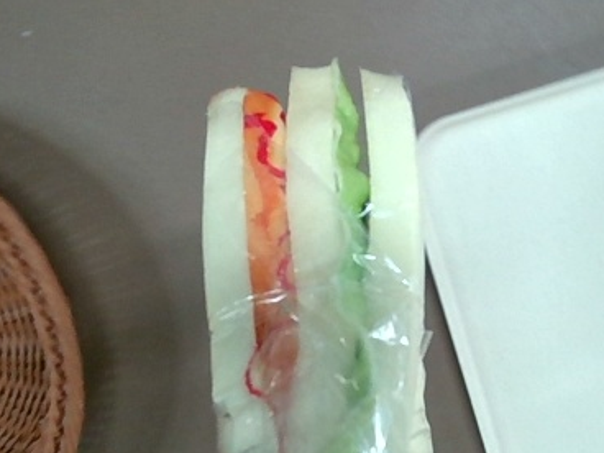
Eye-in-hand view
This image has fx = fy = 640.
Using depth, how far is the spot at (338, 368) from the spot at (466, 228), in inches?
10.5in.
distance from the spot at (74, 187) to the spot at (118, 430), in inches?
6.2in.
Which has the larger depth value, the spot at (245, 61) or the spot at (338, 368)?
The spot at (245, 61).
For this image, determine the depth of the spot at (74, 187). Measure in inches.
16.0in.
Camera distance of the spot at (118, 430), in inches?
16.8in.
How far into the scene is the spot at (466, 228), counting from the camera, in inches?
14.7in.
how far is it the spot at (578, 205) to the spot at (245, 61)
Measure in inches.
8.4in.
